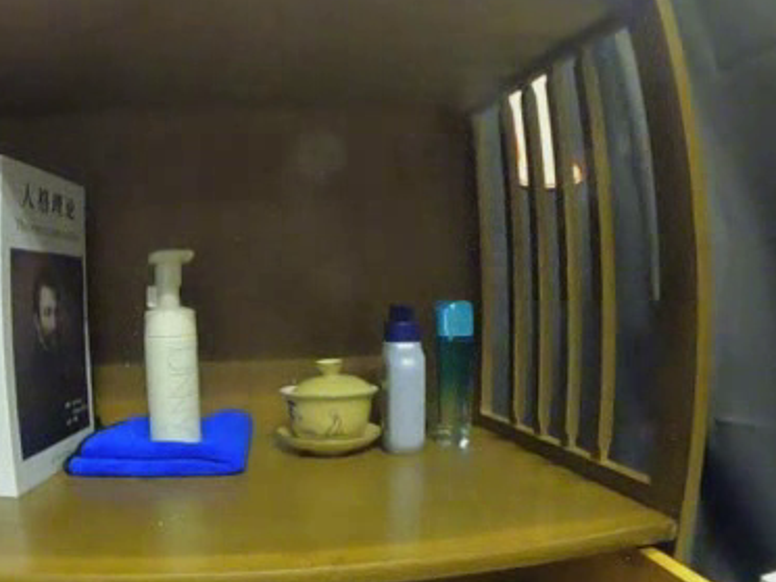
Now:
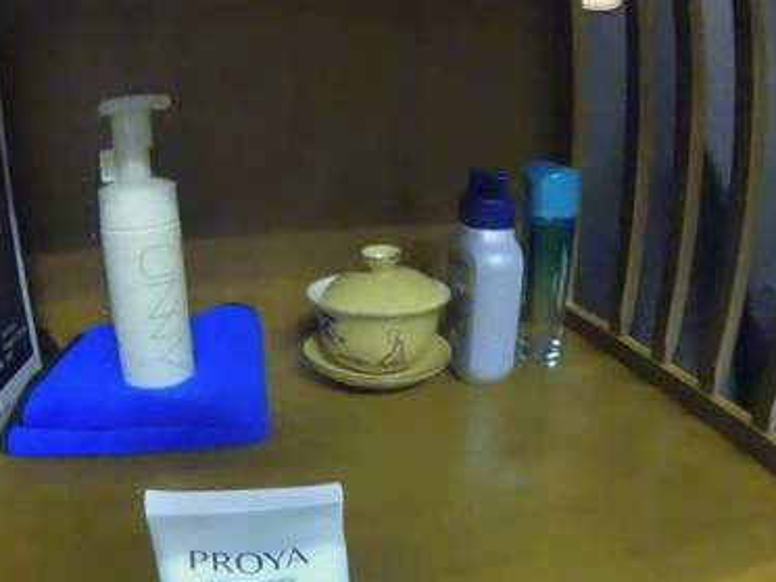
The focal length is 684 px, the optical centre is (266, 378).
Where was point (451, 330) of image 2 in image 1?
[379, 417]
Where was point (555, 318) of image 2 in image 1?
[466, 416]
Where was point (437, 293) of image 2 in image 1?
[367, 388]
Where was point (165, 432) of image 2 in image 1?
[175, 463]
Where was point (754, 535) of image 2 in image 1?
[574, 511]
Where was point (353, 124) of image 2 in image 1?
[321, 279]
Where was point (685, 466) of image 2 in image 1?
[536, 483]
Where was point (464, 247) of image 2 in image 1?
[385, 356]
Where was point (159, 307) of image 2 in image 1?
[179, 390]
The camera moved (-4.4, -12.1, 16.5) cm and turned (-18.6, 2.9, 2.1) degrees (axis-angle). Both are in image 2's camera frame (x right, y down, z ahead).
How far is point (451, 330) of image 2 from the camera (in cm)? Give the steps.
In image 1: (379, 417)
Lens distortion: too large to triangulate
Estimated depth ≈ 40.1 cm
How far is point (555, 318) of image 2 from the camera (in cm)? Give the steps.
In image 1: (466, 416)
Lens distortion: too large to triangulate
Estimated depth ≈ 41.3 cm
